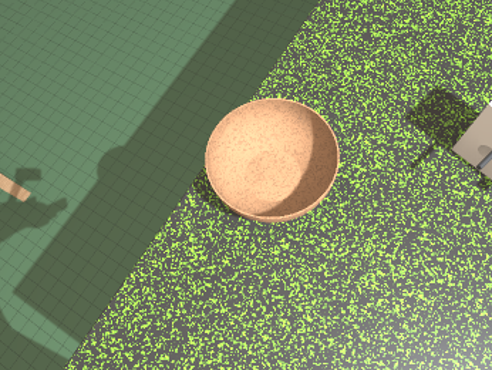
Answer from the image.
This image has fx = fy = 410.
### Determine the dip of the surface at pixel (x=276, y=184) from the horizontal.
0 deg

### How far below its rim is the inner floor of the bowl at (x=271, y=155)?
4.2 cm

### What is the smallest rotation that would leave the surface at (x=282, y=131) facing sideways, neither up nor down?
50 deg

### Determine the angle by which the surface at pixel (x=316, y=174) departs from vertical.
52 deg

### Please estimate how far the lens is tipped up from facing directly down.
23 deg

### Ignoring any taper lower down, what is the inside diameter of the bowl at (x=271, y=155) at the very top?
11.1 cm

